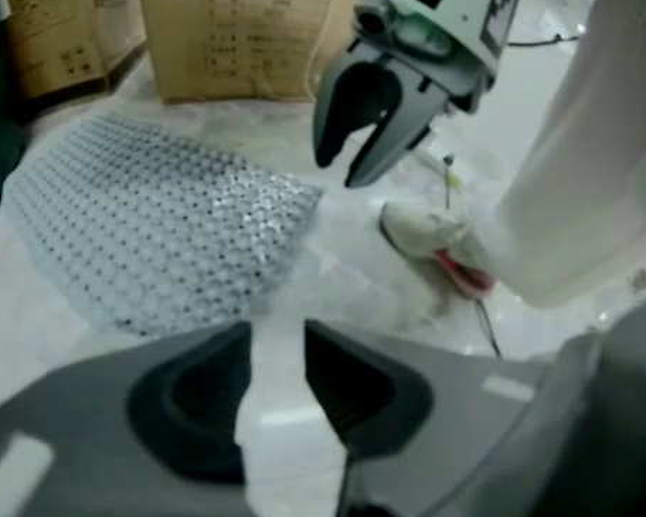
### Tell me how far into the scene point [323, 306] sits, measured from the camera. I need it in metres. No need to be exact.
roughly 0.29m

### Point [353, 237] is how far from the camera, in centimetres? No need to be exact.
roughly 35cm

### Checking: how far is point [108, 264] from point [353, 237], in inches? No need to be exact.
roughly 15in

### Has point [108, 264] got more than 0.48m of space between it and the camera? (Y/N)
N

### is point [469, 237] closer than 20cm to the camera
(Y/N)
N

